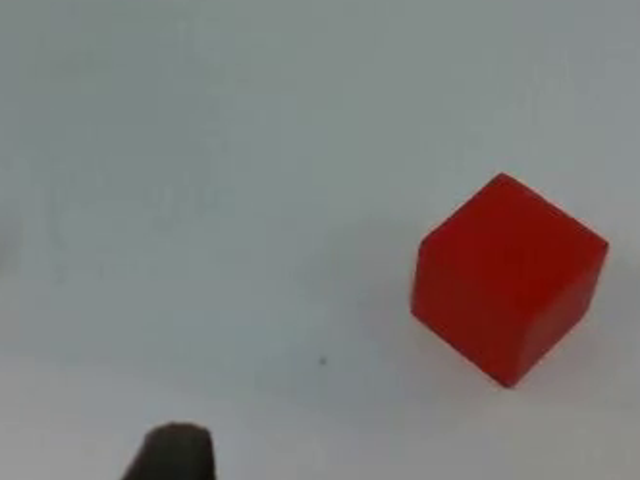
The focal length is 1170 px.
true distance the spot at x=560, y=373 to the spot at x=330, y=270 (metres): 0.098
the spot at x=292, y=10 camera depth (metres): 0.576
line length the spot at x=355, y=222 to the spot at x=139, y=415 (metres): 0.123
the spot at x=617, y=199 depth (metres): 0.503
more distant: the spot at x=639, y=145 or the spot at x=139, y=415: spot at x=639, y=145
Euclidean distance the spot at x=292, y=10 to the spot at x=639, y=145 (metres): 0.178
